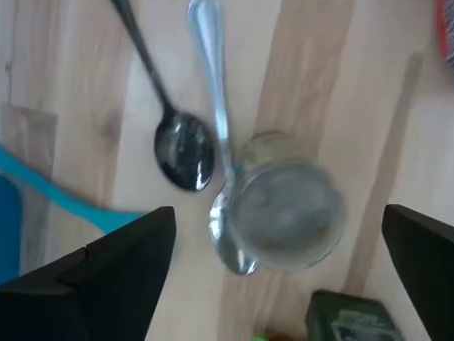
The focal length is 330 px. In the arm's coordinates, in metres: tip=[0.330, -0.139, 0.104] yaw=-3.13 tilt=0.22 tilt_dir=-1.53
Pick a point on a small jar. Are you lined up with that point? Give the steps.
Small jar: at (285, 210)
Where the gripper would land: (282, 211)
Gap right in the image ≈ 0.001 m
Gap up in the image ≈ 0.000 m
Image right, in the arm's axes = (cos(yaw), sin(yaw)) = (cos(-3.13), sin(-3.13)) = (-1.000, -0.012)
Image up, in the arm's axes = (-sin(yaw), cos(yaw)) = (0.012, -1.000)
Move = gap right × image right + gap up × image up = 0.001 × (-1.000, -0.012) + 0.000 × (0.012, -1.000) = (-0.001, 0.000) m
New position = tip + move = (0.330, -0.139) + (-0.001, 0.000) = (0.329, -0.139) m
Distance to move = √((-0.001)² + 0.000²) = 0.001 m
Lined up (within 0.02 m)? 0.001 < 0.02, so yes
